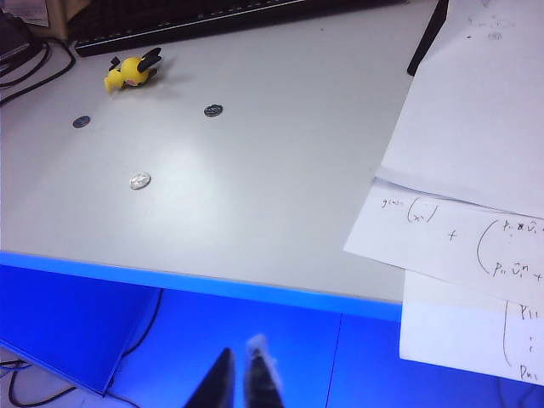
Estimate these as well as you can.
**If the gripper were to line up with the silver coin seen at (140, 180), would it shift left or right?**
left

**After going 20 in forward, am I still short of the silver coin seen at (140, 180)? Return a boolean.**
false

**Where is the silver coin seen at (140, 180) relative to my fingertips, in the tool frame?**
4.5 in to the left / 3.1 in down / 9.3 in forward

